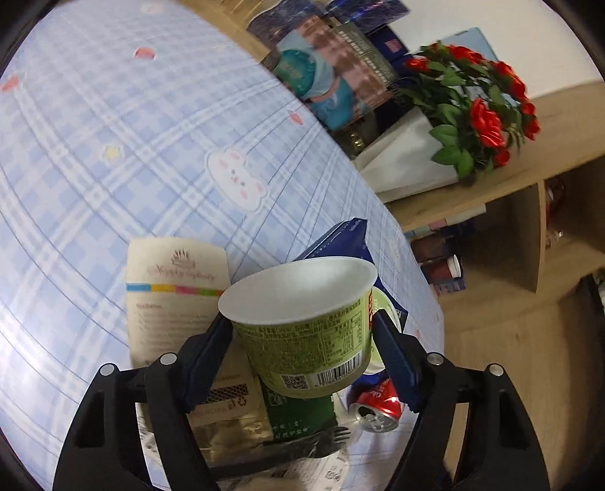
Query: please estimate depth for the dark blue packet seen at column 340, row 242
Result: 8.2 inches or so.
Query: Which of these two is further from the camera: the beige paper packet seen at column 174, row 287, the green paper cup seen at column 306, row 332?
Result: That would be the beige paper packet.
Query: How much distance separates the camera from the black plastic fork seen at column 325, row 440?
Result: Around 4.7 inches.
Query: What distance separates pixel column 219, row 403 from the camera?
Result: It's 3.9 inches away.
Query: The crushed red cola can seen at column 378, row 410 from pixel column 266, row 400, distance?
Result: Close to 4.8 inches.
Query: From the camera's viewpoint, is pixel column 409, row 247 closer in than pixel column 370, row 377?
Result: No.
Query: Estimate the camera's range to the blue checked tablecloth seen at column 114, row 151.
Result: Around 4.4 inches.
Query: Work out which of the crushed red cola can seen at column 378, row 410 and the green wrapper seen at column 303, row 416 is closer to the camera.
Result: Going with the green wrapper.
